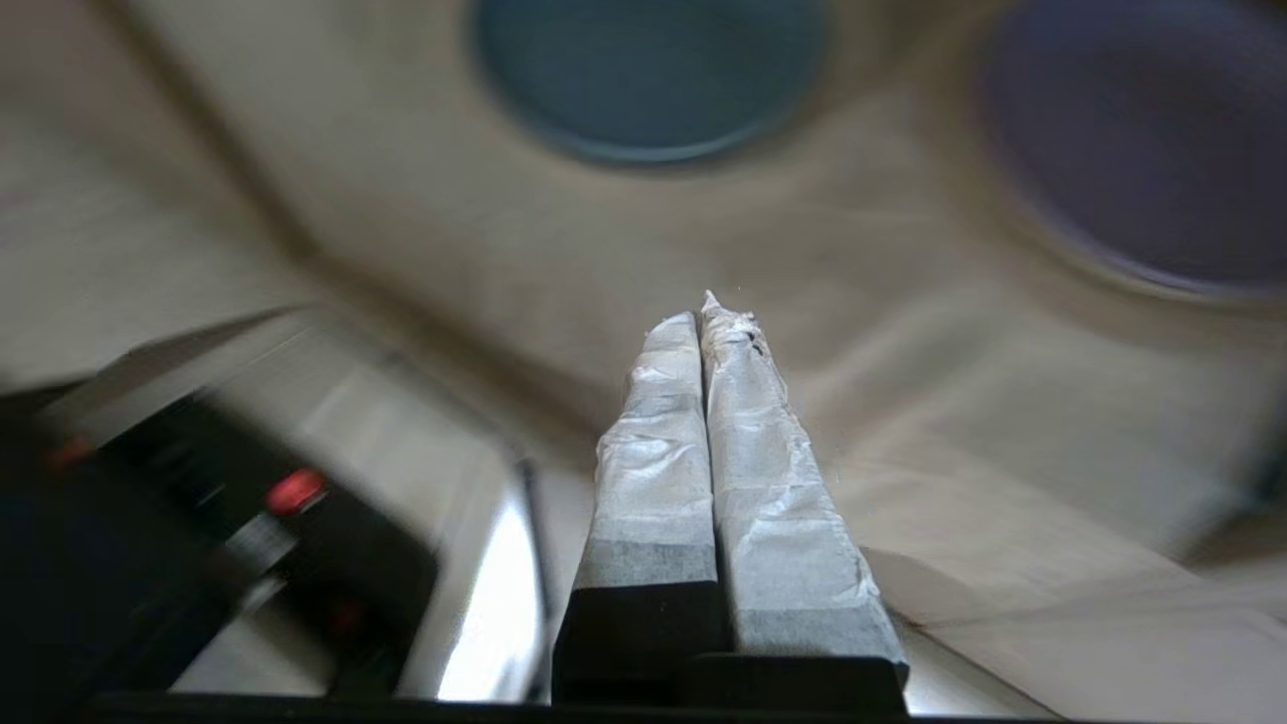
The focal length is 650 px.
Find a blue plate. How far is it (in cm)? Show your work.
Pixel: (650, 71)
Edge pixels: (488, 83), (813, 83)
Size in the image = 813 - 488 = 325 px
Physical size ~ 18.2 cm
Depth = focal length * physical size / size in the image = 650 * 18.2 / 325 = 36.4 cm
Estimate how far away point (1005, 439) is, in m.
0.35
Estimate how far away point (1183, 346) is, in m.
0.32
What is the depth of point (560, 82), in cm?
36.7
